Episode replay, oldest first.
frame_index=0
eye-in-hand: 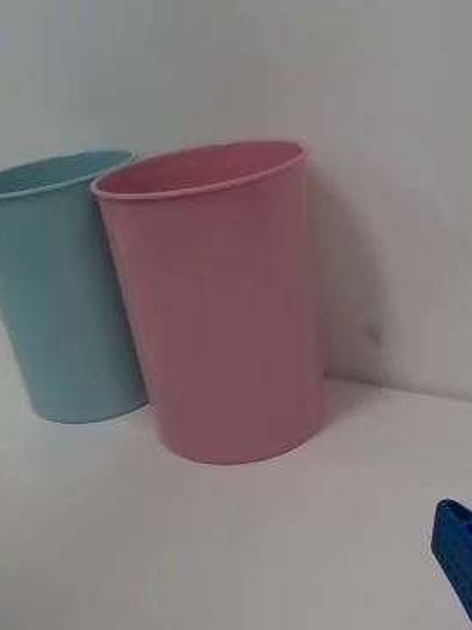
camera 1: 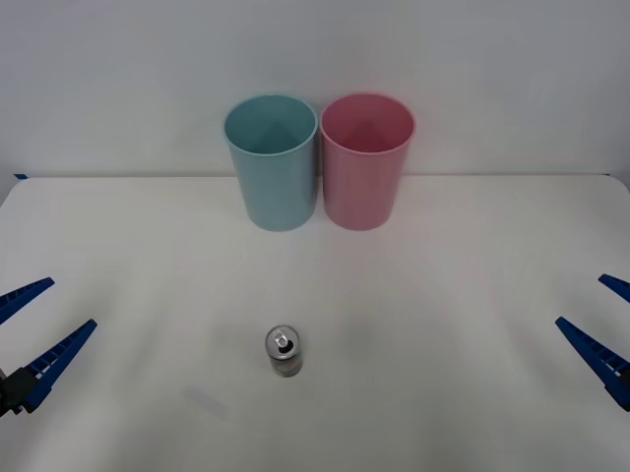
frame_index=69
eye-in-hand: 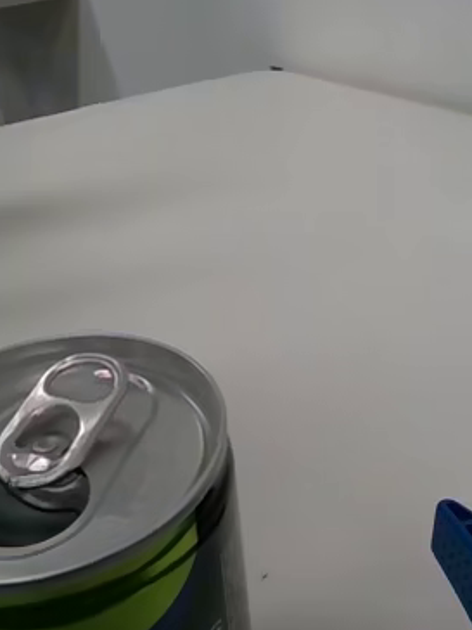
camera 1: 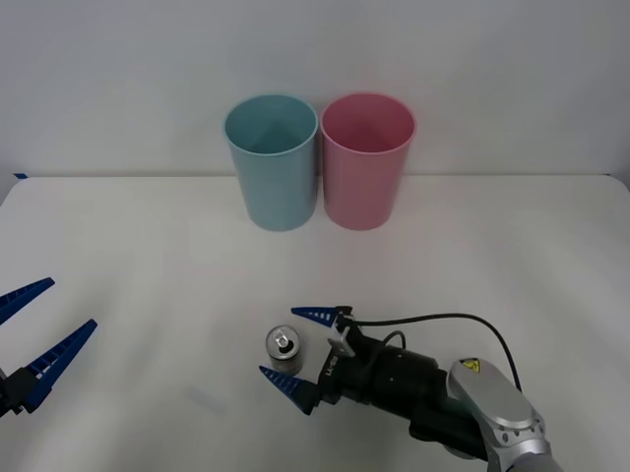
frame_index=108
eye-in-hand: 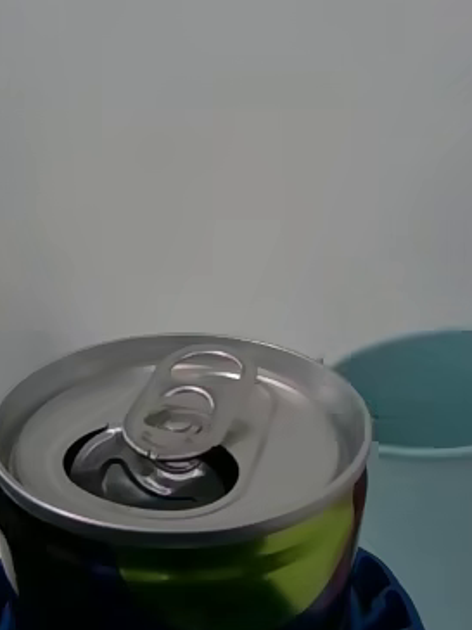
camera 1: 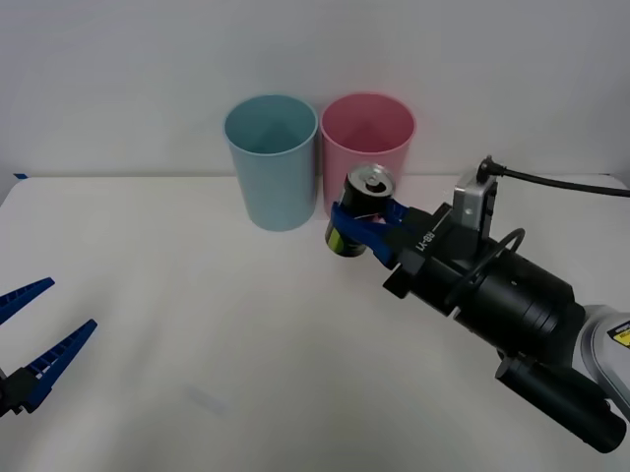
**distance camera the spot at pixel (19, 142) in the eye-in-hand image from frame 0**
75.2 centimetres

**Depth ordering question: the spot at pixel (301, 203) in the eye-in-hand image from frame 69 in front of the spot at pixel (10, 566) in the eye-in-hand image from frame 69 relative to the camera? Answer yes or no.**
no

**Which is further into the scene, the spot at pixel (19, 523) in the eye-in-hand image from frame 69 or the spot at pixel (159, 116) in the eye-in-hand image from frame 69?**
the spot at pixel (159, 116) in the eye-in-hand image from frame 69

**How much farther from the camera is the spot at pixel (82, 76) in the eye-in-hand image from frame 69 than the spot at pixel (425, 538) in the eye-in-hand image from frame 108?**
119.8 centimetres

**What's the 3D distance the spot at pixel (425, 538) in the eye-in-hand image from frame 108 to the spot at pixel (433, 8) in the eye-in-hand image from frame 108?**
31.0 centimetres

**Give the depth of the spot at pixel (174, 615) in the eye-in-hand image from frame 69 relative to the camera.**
8.5 centimetres

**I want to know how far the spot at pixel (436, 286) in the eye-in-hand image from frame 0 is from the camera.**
56.1 centimetres

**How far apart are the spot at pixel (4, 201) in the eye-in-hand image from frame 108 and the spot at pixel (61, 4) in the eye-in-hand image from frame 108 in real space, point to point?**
36.4 centimetres

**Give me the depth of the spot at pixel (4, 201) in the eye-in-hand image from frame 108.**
99.3 centimetres

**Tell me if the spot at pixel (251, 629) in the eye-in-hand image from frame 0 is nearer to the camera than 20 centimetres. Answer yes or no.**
no

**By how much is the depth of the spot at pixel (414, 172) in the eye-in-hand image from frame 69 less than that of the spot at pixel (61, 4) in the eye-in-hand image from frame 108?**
23.3 centimetres

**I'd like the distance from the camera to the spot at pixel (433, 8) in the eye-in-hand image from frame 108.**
42.6 centimetres

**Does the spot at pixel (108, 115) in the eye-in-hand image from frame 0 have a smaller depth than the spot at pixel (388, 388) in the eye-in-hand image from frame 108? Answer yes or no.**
no

